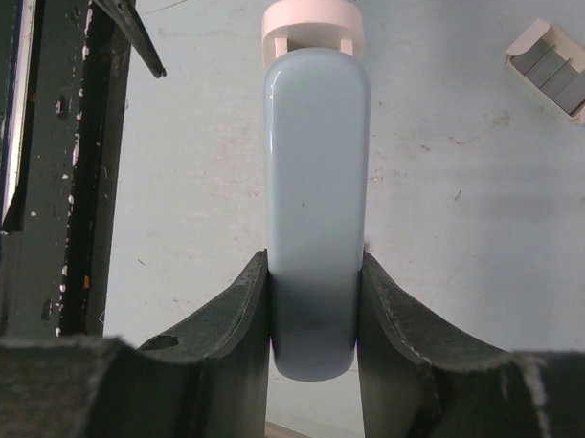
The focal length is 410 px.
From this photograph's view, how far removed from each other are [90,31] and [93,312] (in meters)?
0.21

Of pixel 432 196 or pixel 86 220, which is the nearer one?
pixel 432 196

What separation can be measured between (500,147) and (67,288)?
0.32 metres

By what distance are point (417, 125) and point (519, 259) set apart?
0.11 metres

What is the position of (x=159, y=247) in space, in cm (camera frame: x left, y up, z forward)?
(9.5, -2.0, 30.5)

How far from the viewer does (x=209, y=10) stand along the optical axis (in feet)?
0.98

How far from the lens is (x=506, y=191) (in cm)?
25.4

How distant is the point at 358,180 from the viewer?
0.355 ft

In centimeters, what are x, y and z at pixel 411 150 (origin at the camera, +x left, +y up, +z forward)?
(-7.8, 4.5, 26.7)

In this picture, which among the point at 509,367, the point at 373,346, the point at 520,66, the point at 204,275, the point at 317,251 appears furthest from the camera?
the point at 204,275

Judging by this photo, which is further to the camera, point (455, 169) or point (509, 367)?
point (455, 169)

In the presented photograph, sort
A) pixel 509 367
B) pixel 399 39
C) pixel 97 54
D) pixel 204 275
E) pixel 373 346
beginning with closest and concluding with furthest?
pixel 509 367
pixel 373 346
pixel 399 39
pixel 204 275
pixel 97 54

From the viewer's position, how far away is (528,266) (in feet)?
0.82

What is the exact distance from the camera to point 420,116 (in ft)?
0.87

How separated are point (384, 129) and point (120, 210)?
0.20 m

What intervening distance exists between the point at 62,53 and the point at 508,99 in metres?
0.32

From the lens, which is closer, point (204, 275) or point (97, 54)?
point (204, 275)

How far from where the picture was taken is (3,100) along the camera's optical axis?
32.9 cm

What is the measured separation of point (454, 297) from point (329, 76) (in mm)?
207

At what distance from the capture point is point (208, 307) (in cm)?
9.6

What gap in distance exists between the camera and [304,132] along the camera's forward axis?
103 mm

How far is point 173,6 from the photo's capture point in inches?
12.00

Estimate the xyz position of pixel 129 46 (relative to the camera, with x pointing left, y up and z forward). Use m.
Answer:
(0.122, 0.130, 0.317)
